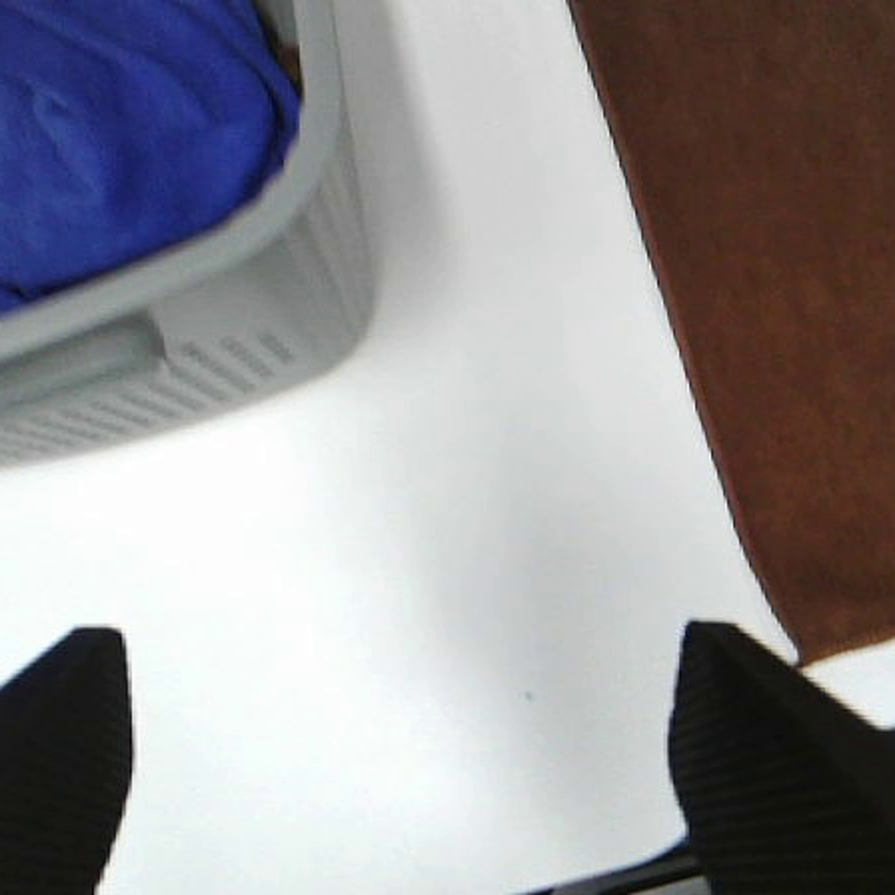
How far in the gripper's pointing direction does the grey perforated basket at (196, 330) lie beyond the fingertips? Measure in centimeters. 17.0 cm
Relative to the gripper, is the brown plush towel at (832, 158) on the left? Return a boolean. false
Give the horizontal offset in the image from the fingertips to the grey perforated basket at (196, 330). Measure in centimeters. left: 5.5 cm
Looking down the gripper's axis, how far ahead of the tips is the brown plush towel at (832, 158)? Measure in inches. 13.1 in
